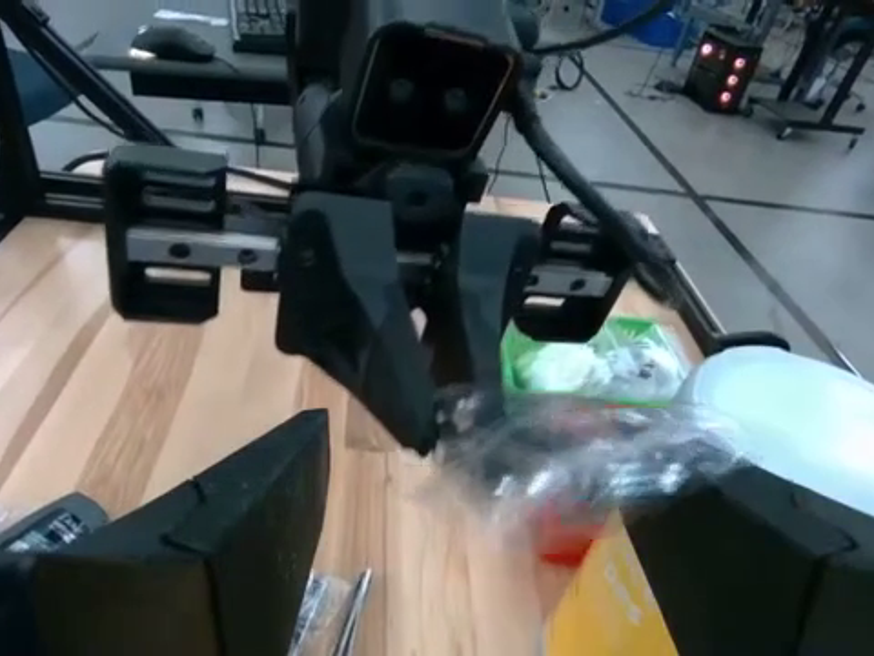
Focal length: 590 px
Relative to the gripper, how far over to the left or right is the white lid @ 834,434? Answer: 0.141 m to the right
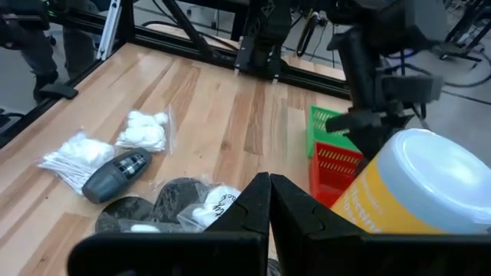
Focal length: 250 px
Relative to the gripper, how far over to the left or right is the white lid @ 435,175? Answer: 0.154 m to the right
